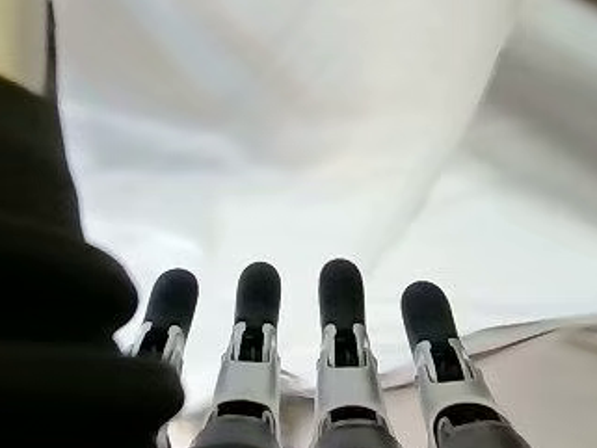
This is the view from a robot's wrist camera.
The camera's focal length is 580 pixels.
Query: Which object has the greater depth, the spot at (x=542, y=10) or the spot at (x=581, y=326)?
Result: The spot at (x=581, y=326).
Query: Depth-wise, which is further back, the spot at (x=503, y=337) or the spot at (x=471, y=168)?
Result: The spot at (x=503, y=337).
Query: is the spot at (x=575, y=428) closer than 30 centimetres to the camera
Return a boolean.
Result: False
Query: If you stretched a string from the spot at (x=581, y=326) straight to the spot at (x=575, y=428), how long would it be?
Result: 8.6 centimetres.
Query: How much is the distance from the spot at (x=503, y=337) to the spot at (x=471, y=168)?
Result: 18.5 centimetres.
